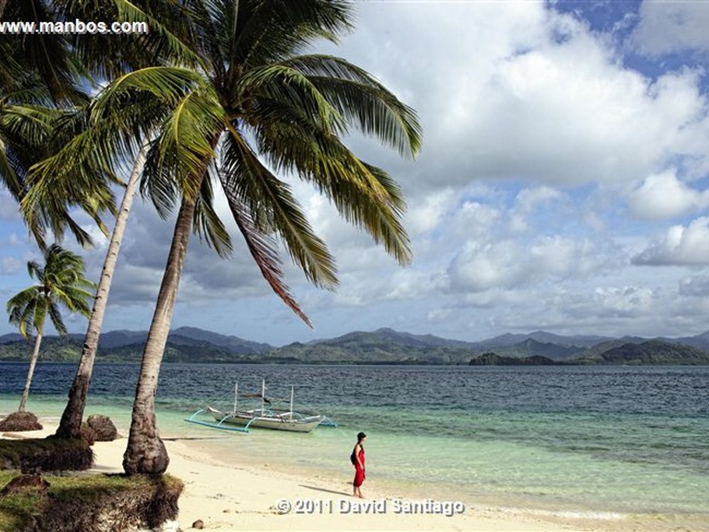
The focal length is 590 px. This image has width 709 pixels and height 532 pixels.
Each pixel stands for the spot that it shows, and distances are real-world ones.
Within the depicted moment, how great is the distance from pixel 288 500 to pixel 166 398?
130 ft

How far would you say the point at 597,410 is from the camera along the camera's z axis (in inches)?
1557

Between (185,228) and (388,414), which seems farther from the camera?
(388,414)

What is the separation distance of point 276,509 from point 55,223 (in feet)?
27.5

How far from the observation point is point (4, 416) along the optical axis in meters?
31.7

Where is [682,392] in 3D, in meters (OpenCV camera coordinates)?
(32.69, 12.62, 57.45)

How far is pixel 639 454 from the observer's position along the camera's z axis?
21396mm

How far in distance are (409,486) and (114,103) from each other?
38.8 feet

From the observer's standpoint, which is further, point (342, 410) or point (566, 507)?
point (342, 410)

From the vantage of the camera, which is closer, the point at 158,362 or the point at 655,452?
the point at 158,362

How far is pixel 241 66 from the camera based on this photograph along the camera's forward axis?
9590 mm

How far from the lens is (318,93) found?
334 inches

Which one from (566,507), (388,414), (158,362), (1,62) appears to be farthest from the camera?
(388,414)

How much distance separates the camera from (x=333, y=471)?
17652mm

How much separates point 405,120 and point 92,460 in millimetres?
9688

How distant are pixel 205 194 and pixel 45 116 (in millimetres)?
5893

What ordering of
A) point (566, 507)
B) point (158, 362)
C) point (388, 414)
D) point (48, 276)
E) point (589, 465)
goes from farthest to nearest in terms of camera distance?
1. point (388, 414)
2. point (48, 276)
3. point (589, 465)
4. point (566, 507)
5. point (158, 362)

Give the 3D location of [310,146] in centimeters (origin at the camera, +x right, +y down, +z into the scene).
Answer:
(-64, -176, 869)

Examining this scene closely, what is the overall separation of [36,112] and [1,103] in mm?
1237

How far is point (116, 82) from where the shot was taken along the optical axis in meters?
7.24

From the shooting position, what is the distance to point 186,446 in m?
22.4

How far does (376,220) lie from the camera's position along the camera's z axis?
9.25 m

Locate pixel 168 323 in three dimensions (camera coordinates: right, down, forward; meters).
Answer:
(-2.80, 0.87, 8.95)
